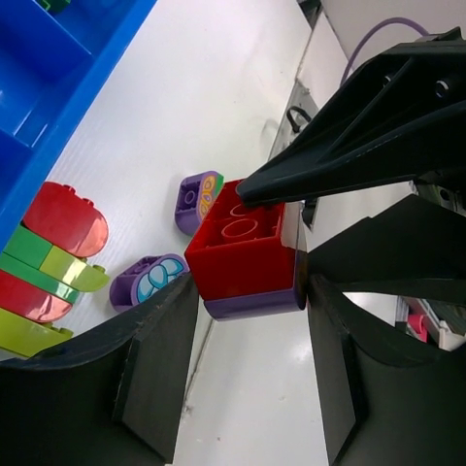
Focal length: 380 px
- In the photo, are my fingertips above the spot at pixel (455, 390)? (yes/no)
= yes
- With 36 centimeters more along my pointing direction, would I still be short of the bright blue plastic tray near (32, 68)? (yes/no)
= no
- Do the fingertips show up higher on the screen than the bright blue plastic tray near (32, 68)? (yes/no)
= no
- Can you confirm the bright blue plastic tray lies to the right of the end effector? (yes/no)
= no
